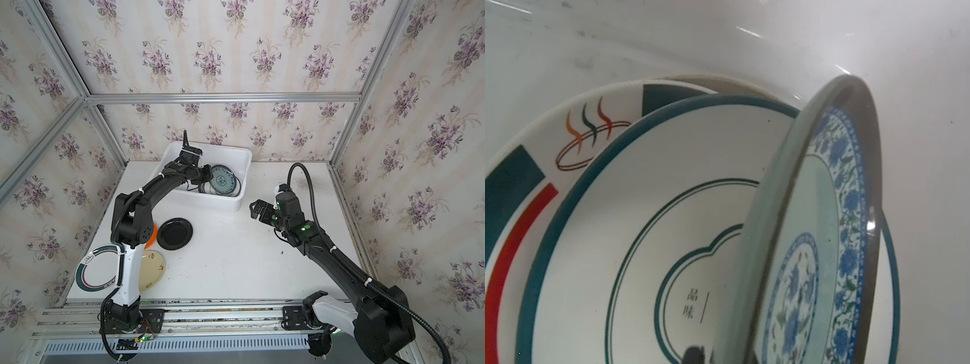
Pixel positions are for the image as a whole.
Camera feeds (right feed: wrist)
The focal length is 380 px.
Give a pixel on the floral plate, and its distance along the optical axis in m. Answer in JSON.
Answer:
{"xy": [821, 273], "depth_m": 0.167}

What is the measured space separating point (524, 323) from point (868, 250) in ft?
0.482

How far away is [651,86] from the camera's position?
0.527 feet

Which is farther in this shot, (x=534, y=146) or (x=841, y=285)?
(x=841, y=285)

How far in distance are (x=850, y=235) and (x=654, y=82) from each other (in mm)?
108

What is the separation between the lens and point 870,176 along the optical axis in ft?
0.572

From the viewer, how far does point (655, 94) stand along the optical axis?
0.526 feet

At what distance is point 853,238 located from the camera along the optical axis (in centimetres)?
17.8

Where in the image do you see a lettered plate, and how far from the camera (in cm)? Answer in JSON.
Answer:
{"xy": [606, 273], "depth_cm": 15.1}

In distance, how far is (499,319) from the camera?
13.6 cm

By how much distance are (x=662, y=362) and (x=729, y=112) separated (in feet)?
0.334

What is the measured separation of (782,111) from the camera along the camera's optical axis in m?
0.181

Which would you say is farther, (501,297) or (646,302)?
(646,302)

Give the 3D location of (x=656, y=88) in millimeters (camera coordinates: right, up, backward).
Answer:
(-31, 38, -161)

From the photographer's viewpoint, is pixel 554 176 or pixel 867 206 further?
pixel 867 206

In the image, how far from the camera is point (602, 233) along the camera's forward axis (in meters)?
0.150

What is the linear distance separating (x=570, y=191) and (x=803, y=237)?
0.090 m

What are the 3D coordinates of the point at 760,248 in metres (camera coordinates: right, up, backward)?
(0.007, -0.012, -0.080)

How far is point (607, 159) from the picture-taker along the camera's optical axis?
148 millimetres
